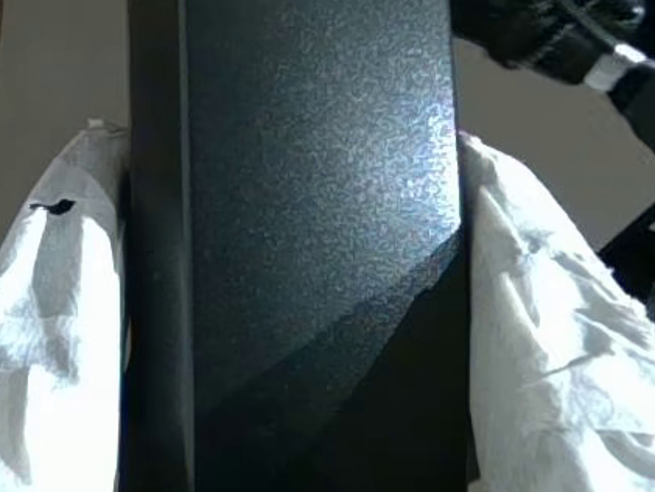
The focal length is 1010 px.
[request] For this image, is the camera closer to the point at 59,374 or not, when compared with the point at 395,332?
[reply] Yes
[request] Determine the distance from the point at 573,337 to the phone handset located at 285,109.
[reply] roughly 3.3 cm
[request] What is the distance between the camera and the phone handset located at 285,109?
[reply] Roughly 9.6 cm.
